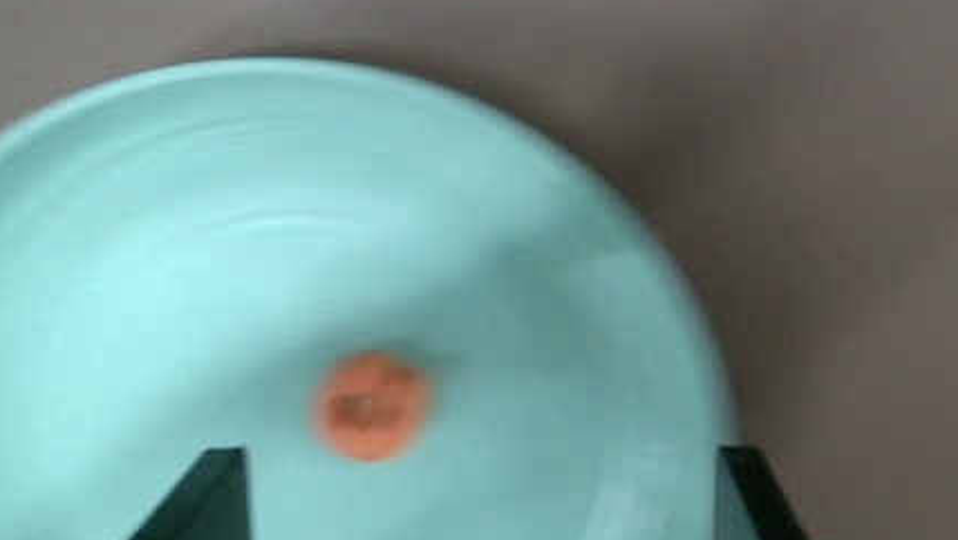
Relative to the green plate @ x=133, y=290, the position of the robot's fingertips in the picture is lower.
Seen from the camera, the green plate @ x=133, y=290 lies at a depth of 0.201m.
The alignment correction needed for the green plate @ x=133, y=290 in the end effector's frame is 0.085m left and 0.025m up.
